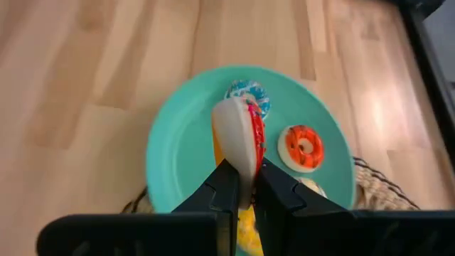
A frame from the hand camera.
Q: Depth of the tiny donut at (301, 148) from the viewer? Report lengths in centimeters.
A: The depth is 23.0 cm.
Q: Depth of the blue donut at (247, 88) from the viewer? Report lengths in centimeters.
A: The depth is 23.9 cm.
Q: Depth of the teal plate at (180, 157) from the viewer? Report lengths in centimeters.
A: The depth is 21.4 cm.
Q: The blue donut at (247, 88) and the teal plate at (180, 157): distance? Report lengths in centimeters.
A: Approximately 9.6 cm.
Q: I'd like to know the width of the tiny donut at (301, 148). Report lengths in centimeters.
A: roughly 4.5 cm
